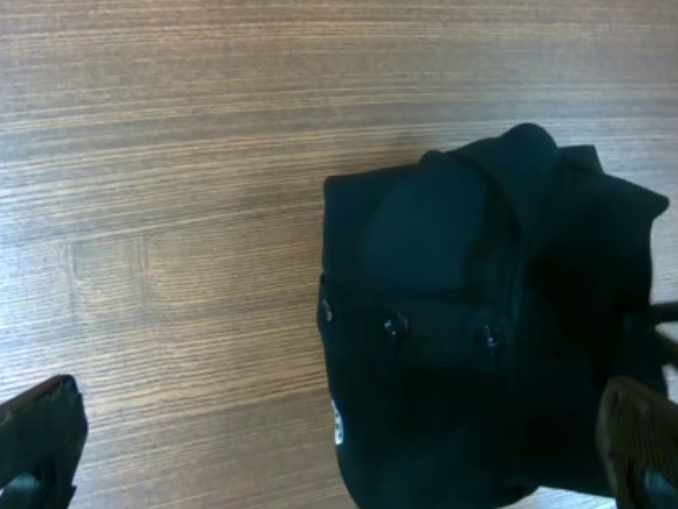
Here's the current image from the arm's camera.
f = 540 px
<question>Tell me the sideways distance I'd have to cover to line up with the black garment at <485, 286>. Give it in cm. Count right as positive.</question>
<answer>6.8</answer>
<question>Robot, how far forward along the gripper's pointing direction is the black garment at <485, 286> from your fingertips? Give it in cm.</question>
<answer>14.6</answer>
